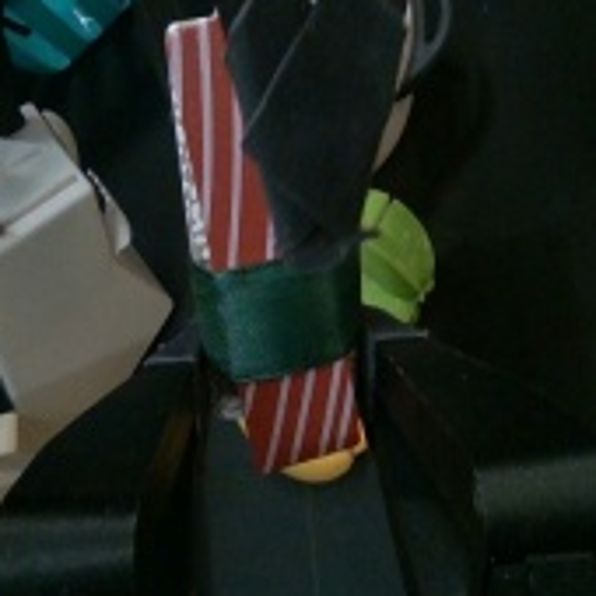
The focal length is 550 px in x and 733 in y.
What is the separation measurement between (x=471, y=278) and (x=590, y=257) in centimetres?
5.6

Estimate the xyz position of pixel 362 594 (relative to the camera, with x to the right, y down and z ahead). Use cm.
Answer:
(3.1, 10.7, 27.6)

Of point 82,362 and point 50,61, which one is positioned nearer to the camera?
point 82,362

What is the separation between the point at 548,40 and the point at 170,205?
24.4cm

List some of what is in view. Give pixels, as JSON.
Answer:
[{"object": "sushi", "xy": [247, 198]}, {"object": "green band", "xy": [268, 327]}]

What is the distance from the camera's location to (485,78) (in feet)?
1.025

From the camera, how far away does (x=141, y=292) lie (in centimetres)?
31.4

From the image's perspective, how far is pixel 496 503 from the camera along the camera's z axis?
75 millimetres

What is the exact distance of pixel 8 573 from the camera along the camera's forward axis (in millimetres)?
70

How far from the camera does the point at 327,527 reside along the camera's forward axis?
288mm

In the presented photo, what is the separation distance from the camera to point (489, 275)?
0.953 feet

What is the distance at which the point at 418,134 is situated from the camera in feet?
1.046

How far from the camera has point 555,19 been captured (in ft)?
1.004

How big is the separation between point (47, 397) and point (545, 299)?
0.851ft

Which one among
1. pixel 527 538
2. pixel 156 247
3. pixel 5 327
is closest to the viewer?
pixel 527 538

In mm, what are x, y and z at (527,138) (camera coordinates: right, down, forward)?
(123, -65, 298)

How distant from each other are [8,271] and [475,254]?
23.1 centimetres
